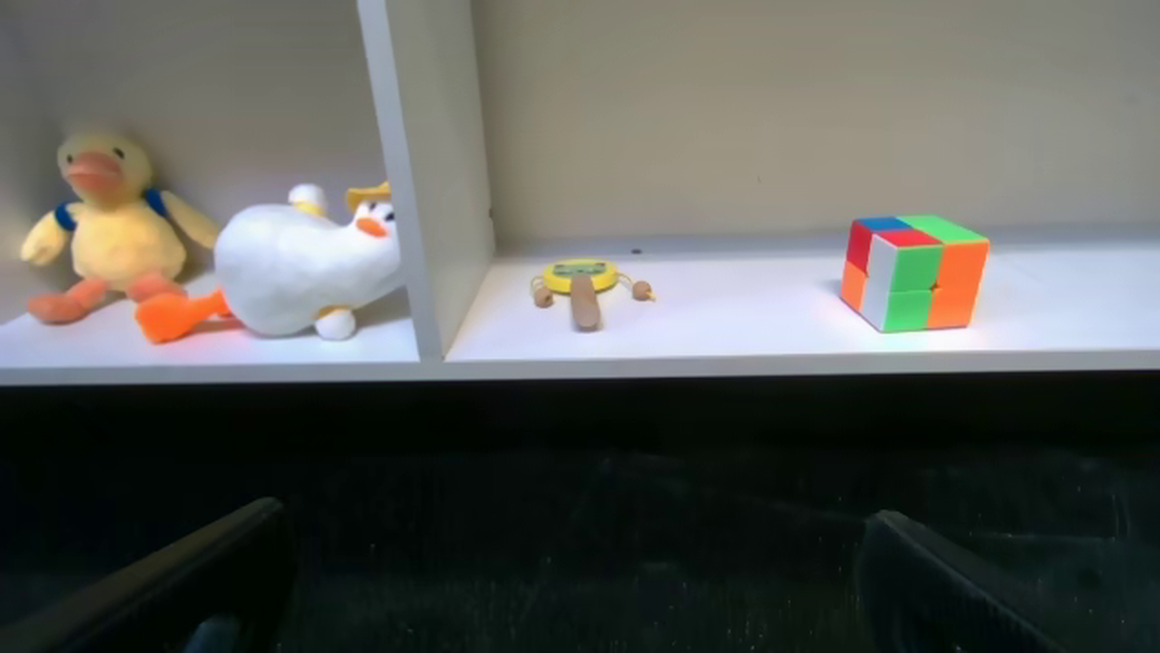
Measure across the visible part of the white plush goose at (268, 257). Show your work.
Physical size ≈ 7.3 cm
Edge pixels: (267, 205), (270, 333)
Apparent size = √((270 - 267)² + (333 - 205)²) = 128 px
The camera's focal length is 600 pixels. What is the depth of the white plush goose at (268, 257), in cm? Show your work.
Depth = focal length · physical size / apparent size = 600 · 7.3 / 128 = 34.2 cm
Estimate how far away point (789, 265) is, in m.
0.419
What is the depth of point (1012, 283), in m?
0.380
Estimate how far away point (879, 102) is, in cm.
43.2
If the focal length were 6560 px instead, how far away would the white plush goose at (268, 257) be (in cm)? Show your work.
Depth = focal length · physical size / apparent size = 6560 · 7.3 / 128 = 374.1 cm
